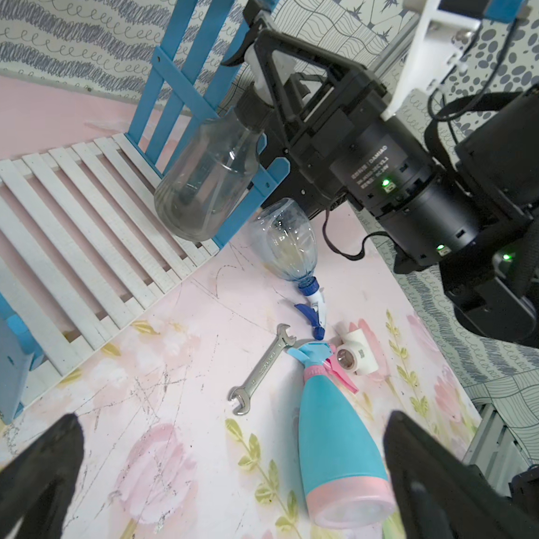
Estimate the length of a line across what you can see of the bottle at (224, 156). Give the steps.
True span ≈ 15.9 cm
Edges: (171, 231), (263, 102)
Span in the image = √((263 - 171)² + (231 - 102)²) = 158 px
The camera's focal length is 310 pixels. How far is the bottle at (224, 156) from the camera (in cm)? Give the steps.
Distance from the camera = focal length × true span / span in the image = 310 × 15.9 / 158 = 31.2 cm
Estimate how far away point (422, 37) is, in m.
0.19
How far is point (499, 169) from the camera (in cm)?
19.4
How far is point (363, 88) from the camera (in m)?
0.20
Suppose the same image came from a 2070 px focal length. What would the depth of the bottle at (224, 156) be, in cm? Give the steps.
Distance from the camera = focal length × true span / span in the image = 2070 × 15.9 / 158 = 208.3 cm
